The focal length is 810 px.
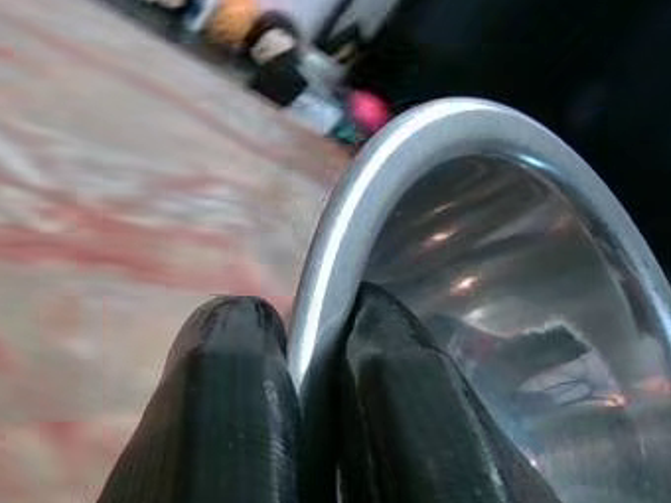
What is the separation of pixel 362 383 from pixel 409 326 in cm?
1.5

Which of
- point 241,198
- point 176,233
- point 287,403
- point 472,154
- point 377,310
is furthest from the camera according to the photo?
point 241,198

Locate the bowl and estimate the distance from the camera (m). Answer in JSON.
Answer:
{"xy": [547, 365], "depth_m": 0.163}

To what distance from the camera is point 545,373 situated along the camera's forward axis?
163 mm

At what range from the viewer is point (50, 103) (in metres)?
0.47

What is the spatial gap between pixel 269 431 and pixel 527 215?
100mm

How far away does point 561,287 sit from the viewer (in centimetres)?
16.3

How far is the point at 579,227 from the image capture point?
0.16 metres

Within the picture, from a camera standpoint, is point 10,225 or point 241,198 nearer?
point 10,225

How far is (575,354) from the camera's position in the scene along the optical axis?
0.543ft

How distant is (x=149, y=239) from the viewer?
0.42m

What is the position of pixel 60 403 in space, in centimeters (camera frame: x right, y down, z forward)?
(-9.9, 5.5, 28.0)

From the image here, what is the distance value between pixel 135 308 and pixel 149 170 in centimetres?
15.2

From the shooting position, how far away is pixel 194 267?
0.42 meters

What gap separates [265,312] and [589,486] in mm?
103

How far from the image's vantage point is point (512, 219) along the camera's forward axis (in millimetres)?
152

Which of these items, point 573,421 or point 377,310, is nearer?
point 377,310

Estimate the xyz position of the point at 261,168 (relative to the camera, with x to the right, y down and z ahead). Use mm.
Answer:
(-57, -63, 614)
